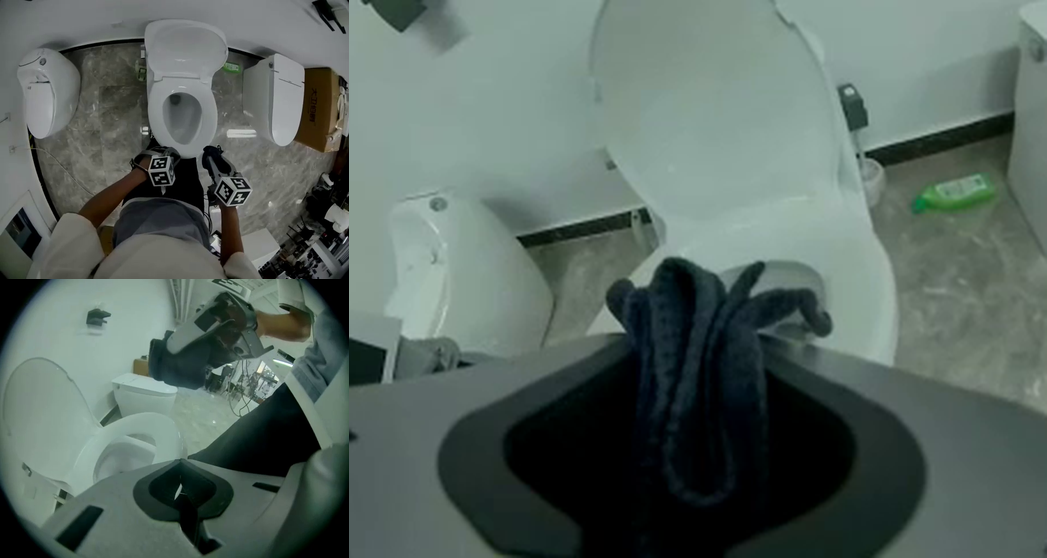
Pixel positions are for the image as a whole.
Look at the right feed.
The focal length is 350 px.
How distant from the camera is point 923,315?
781 millimetres

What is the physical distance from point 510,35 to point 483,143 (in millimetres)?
442

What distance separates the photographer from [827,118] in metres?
0.435

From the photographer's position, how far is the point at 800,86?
0.402m

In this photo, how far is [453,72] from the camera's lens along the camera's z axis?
701 mm

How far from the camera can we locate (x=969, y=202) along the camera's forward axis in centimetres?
79.7

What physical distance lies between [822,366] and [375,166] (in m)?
1.772

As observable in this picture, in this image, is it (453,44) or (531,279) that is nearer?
(453,44)

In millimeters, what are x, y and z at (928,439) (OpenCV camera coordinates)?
(43, 33, 61)

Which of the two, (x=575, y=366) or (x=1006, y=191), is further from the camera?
(x=1006, y=191)

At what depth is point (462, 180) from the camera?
1125 millimetres

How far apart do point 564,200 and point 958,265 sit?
1.246 m

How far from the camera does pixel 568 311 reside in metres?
1.250

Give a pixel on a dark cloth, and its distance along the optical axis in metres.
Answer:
[699, 357], 0.098 metres

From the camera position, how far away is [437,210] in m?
0.838

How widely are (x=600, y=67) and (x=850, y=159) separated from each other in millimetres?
411

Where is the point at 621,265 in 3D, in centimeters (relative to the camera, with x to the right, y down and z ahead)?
(-27.3, -4.3, 123.8)

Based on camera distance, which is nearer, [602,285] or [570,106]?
[570,106]
